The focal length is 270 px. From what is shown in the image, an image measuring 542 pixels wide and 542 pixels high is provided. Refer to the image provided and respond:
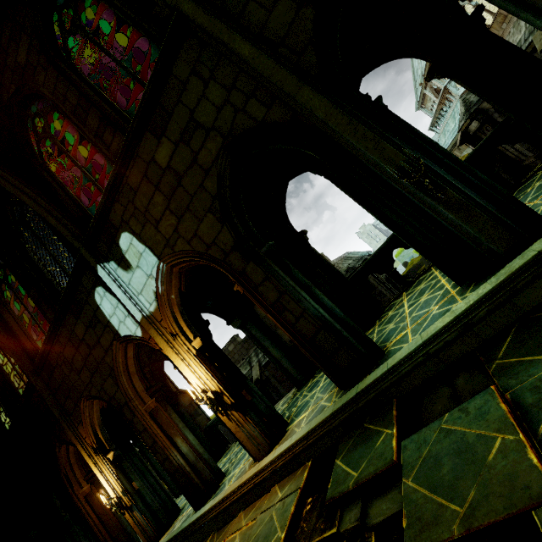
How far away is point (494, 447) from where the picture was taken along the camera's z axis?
6.57 ft

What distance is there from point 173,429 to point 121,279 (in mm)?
4455

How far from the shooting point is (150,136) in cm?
591

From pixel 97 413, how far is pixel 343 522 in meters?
9.30

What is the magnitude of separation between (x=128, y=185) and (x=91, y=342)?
4828 millimetres

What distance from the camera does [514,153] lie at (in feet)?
55.0

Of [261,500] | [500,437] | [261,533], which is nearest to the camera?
[500,437]

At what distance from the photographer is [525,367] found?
2.53 metres

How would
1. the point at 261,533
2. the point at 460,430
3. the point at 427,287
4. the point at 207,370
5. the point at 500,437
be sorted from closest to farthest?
the point at 500,437, the point at 460,430, the point at 261,533, the point at 427,287, the point at 207,370

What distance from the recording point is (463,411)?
253 cm

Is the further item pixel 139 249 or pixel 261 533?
pixel 139 249

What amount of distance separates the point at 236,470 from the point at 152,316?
463cm

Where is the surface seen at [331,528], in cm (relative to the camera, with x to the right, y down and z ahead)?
(67, 284, 300)

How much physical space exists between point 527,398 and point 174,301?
20.9 feet

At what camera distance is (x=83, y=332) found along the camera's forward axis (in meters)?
8.10

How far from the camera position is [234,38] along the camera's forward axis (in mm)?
4648

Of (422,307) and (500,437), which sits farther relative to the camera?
(422,307)

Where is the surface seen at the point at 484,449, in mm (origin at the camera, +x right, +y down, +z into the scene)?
(1621, 1352, 2055)

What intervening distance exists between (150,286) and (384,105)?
6.08 m

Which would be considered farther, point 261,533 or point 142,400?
point 142,400

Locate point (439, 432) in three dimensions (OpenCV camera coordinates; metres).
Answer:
(1.60, 1.53, 2.58)

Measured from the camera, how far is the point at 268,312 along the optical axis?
5469 mm

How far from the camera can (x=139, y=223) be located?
6.46m
